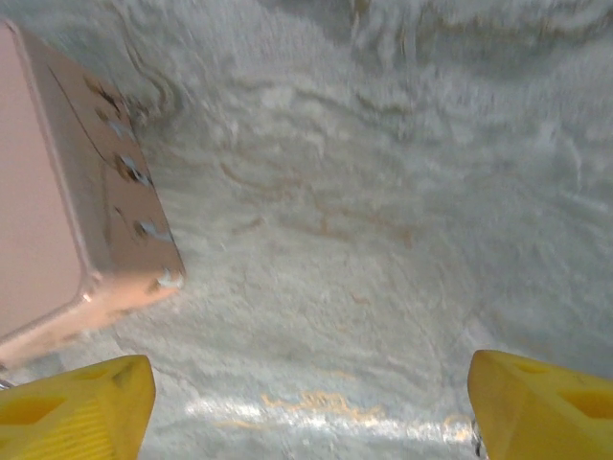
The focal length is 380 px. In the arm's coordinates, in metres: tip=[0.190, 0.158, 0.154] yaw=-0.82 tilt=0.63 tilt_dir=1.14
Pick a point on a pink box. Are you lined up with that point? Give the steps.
Pink box: pixel (88, 249)
Spot straight below the gripper: (373, 317)
Error right in the image ≈ -0.130 m
Error up in the image ≈ 0.041 m
Image right, in the arm's axes = (cos(yaw), sin(yaw)) = (cos(-0.82), sin(-0.82)) = (0.682, -0.731)
Image up, in the arm's axes = (-sin(yaw), cos(yaw)) = (0.731, 0.682)
Move = error right · image right + error up · image up = -0.130 · (0.682, -0.731) + 0.041 · (0.731, 0.682) = (-0.059, 0.123) m
New position = tip + move = (0.190, 0.158) + (-0.059, 0.123) = (0.131, 0.281) m
Distance to move = √((-0.059)² + 0.123²) = 0.136 m
Lined up (within 0.02 m)? 0.136 ≥ 0.02, so no
